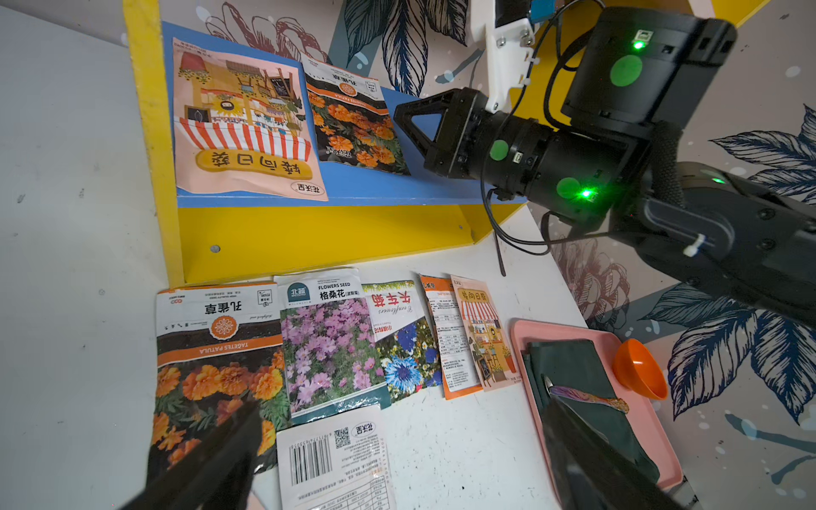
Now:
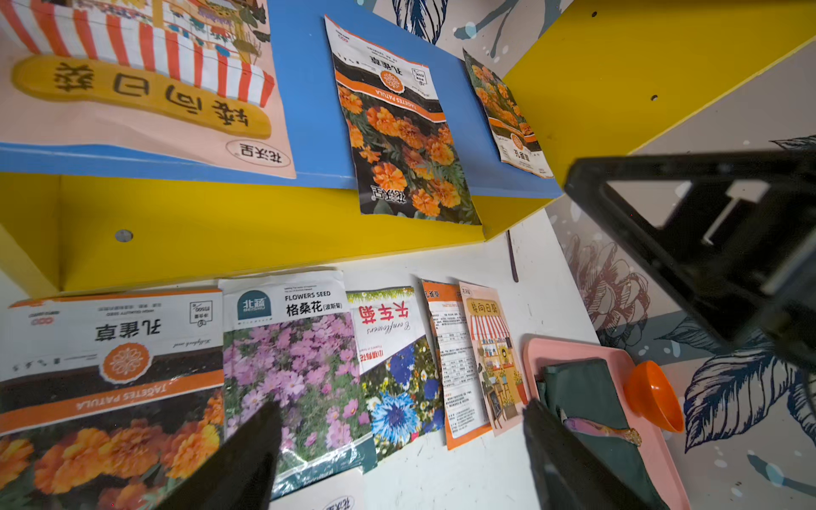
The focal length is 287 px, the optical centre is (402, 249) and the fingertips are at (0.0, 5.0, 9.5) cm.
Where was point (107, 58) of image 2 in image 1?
[232, 146]
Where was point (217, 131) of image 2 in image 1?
[285, 178]
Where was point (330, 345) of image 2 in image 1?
[352, 319]
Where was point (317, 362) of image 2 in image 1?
[344, 331]
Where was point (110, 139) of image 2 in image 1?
[240, 187]
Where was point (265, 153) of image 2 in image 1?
[310, 187]
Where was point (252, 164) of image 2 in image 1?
[304, 194]
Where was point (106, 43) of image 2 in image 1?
[229, 138]
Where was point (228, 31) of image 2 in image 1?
[283, 119]
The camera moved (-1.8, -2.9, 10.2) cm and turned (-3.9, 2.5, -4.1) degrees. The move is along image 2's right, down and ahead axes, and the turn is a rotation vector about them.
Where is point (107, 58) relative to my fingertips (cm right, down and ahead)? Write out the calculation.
Match in image 1: (232, 146)
Lens distortion: small
Without the rotation = (232, 146) rotated by (3.9, -2.5, 4.1) degrees = (218, 107)
Shift in x = 218 − 107 = 111 px
Pixels from centre = 218 − 402 = -184 px
Depth = (focal length × move right − pixels from centre × move ahead) / shift = (287 × (-1.8) − (-184) × 10.2) / 111 = (-516.6 − (-1876.8)) / 111 = 1360.2 / 111 = 12.3 cm
Right of the camera ≈ -12.7 cm
Down from the camera ≈ -7.7 cm
From the fingertips = (right, down, depth) − fingertips = (-12.7, -7.7, 12.3) − (0.0, 5.0, 9.5) = (-12.7, -12.7, 2.8) cm
Between the fingers? no
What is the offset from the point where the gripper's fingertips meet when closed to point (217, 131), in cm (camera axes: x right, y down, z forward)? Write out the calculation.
Match in image 1: (285, 178)
Lens distortion: small
Without the rotation = (285, 178) rotated by (3.9, -2.5, 4.1) degrees = (274, 146)
Shift in x = 274 − 217 = 57 px
Pixels from centre = 274 − 402 = -128 px
Depth = (focal length × move right − pixels from centre × move ahead) / shift = (287 × (-1.8) − (-128) × 10.2) / 57 = (-516.6 − (-1305.6)) / 57 = 789 / 57 = 13.8 cm
Right of the camera ≈ -8.9 cm
Down from the camera ≈ -5.3 cm
From the fingertips = (right, down, depth) − fingertips = (-8.9, -5.3, 13.8) − (0.0, 5.0, 9.5) = (-8.9, -10.3, 4.3) cm
Between the fingers? no
